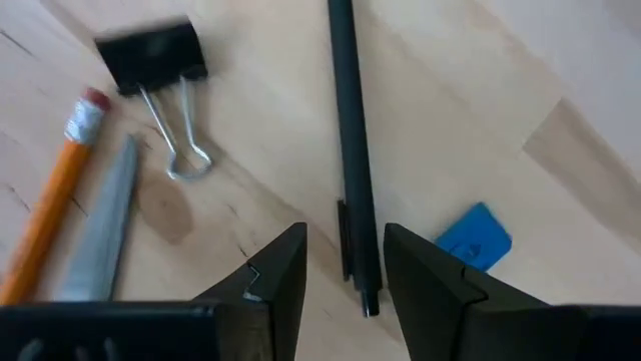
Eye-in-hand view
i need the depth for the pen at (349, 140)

roughly 12.1cm

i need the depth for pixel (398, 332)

roughly 11.8cm

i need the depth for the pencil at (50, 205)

roughly 10.9cm

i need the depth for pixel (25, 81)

roughly 11.6cm

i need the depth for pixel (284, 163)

roughly 12.2cm

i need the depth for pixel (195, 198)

roughly 11.7cm

